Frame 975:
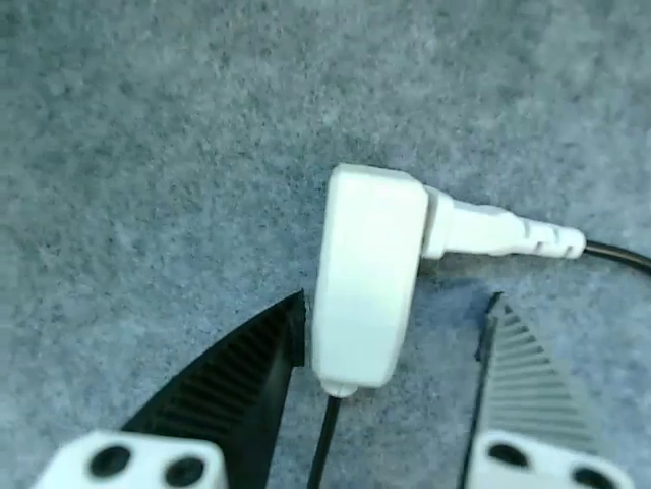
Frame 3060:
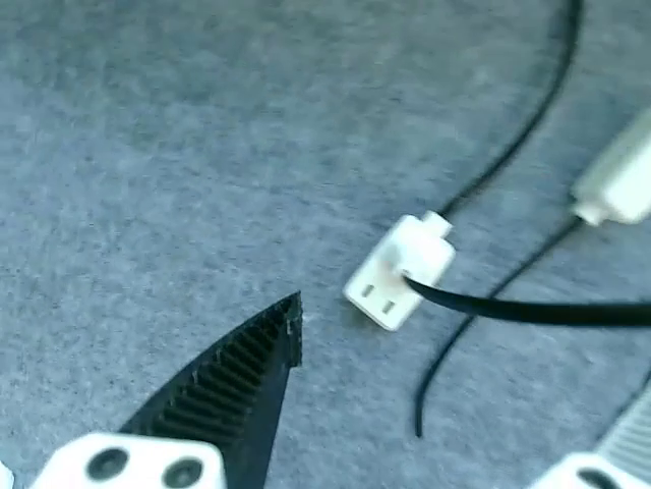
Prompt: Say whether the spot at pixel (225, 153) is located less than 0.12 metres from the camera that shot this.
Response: No

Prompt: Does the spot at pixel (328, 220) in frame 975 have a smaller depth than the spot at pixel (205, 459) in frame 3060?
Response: No

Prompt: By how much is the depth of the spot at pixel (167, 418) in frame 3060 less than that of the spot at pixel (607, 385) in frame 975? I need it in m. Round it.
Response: 0.03 metres

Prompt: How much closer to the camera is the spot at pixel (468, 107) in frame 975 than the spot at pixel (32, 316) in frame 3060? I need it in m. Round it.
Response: 0.16 metres

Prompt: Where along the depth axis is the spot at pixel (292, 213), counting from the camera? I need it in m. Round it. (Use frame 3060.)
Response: 0.24 metres

